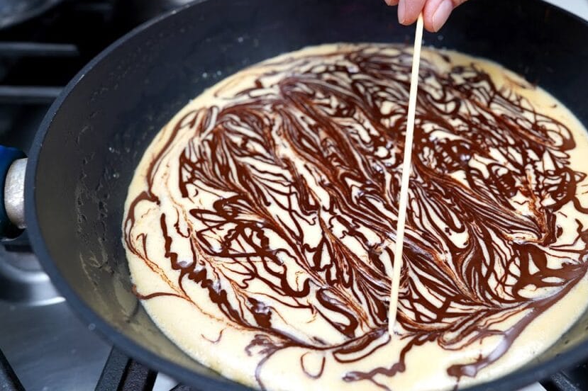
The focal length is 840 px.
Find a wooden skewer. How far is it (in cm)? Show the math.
Pixel: (403, 182)
Endpoints: (391, 334), (421, 14)
Apparent size = √((421 − 391)² + (334 − 14)²) = 321 px
Actual size ≈ 13.5 cm
Depth = focal length × actual size ÷ apparent size = 840 × 13.5 ÷ 321 = 35.3 cm
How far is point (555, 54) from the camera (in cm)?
46.6
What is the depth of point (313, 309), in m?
0.364
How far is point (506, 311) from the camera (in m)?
0.363
